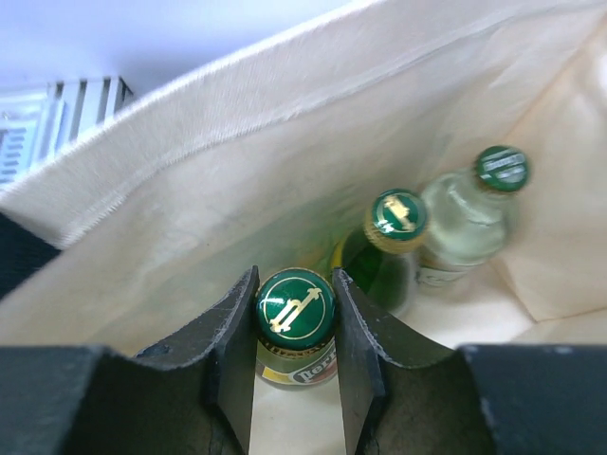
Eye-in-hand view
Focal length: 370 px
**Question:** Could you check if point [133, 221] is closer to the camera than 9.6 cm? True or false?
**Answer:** False.

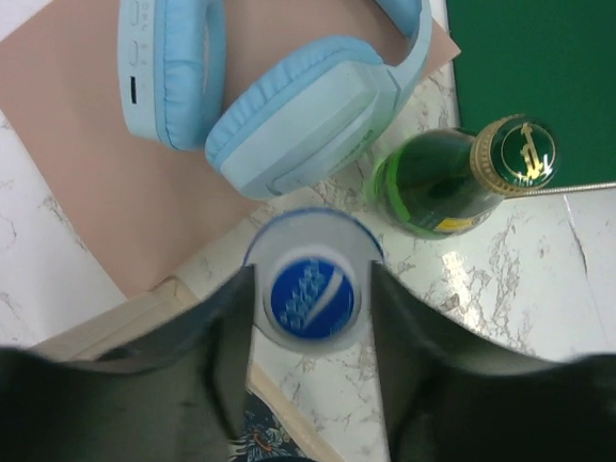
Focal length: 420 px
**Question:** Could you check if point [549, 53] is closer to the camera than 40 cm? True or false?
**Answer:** True.

